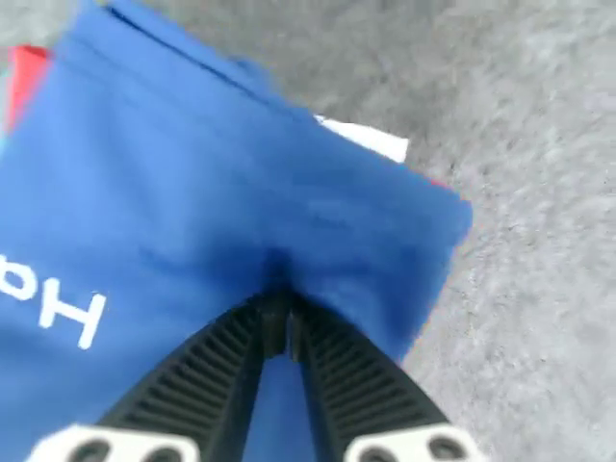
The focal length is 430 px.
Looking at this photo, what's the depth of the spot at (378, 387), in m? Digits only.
0.09
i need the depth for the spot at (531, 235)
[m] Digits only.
0.20
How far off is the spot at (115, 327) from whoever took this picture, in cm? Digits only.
15
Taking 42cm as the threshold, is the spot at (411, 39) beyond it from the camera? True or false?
False
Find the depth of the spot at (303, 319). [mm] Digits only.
121
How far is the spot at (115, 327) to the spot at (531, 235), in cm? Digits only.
18
